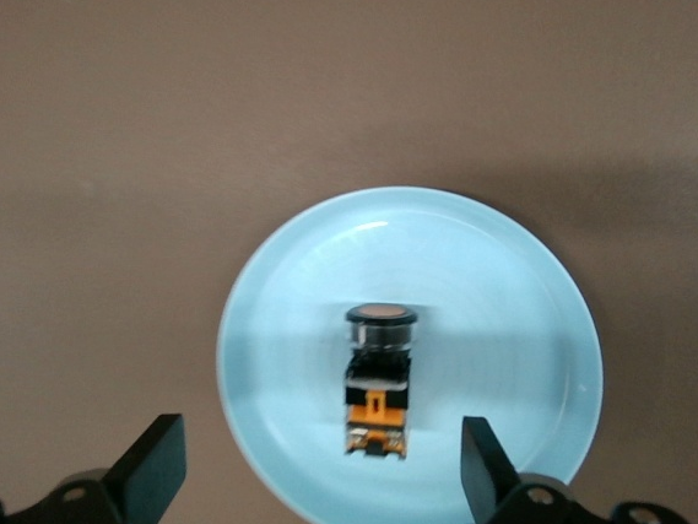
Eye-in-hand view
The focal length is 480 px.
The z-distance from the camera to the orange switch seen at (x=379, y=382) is 8 inches.
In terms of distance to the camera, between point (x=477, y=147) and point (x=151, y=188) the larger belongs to point (x=151, y=188).
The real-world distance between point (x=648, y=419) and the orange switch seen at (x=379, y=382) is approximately 5 inches.
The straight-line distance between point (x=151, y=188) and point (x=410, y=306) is 6 inches.
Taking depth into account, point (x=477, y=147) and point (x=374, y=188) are 2 inches apart.
